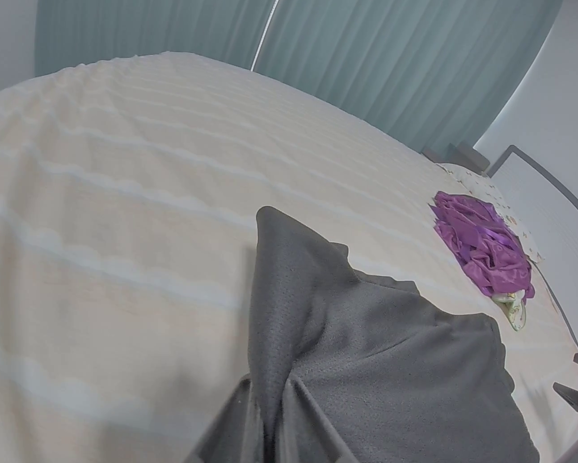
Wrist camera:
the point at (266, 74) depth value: 1.27 meters.
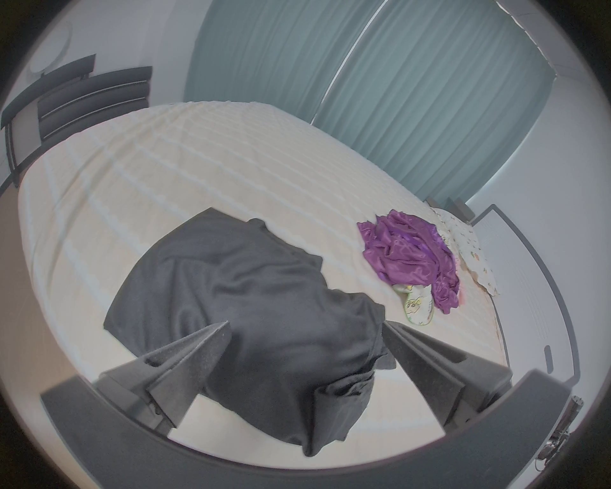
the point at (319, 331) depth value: 0.18 meters.
